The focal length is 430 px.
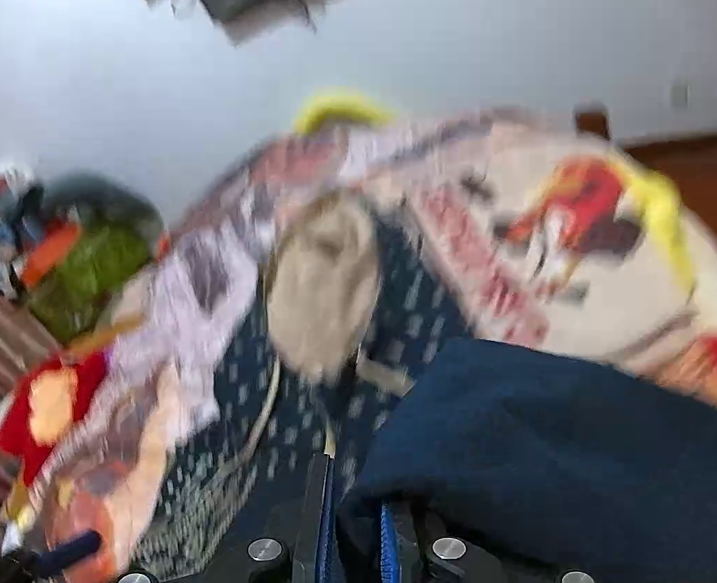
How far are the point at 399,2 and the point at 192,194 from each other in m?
1.074

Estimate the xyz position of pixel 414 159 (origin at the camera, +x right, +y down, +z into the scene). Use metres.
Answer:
(0.081, -0.194, 0.604)

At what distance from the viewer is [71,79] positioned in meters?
1.243

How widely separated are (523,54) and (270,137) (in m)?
0.923

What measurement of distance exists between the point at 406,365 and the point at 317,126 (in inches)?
50.69

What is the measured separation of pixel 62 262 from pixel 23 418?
0.957 m

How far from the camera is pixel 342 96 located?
134.9 centimetres

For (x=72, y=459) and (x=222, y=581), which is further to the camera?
(x=72, y=459)

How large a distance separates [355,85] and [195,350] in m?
1.144

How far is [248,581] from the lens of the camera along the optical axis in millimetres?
59

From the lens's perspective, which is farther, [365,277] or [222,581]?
[365,277]

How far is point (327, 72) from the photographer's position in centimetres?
129.0

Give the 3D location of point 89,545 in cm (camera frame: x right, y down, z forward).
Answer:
(-18.4, 16.4, 20.7)

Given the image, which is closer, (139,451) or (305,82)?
(139,451)

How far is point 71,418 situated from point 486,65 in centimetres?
146.6

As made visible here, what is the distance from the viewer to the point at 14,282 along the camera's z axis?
1.342 meters

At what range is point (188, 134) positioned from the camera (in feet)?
4.746

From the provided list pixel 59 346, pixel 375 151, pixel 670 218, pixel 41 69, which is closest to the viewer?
pixel 670 218

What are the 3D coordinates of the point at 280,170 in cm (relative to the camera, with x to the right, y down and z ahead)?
(-13.3, -21.2, 71.2)

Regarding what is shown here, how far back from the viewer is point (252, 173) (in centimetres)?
75.7

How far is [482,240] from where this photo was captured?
412 mm

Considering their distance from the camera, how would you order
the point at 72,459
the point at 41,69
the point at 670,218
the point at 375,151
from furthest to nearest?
the point at 41,69, the point at 375,151, the point at 72,459, the point at 670,218

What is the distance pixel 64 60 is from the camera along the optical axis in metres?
1.186
